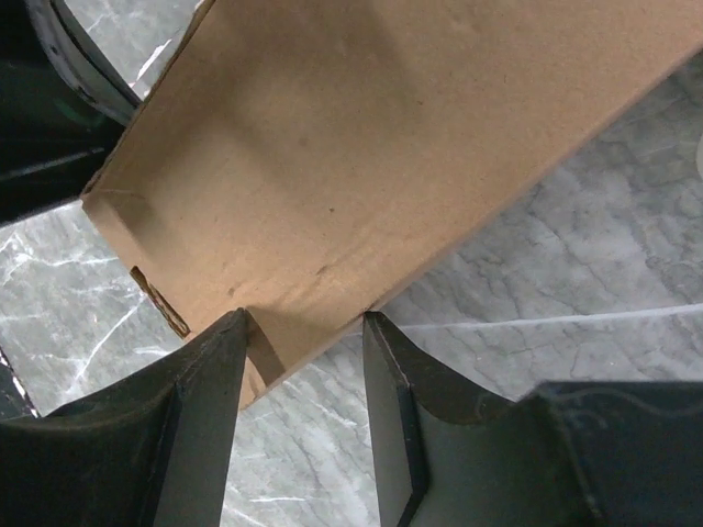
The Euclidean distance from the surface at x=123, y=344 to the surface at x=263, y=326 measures 0.13 m.
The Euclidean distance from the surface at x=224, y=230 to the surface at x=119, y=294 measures 0.12 m.
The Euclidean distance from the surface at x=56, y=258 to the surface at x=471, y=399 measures 0.25 m.
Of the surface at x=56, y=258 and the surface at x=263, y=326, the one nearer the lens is the surface at x=263, y=326.
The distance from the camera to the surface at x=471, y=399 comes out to 0.08 m.
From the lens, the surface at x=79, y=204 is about 0.23 m away.
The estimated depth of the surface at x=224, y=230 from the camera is 0.14 m.
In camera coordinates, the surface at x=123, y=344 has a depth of 0.24 m.
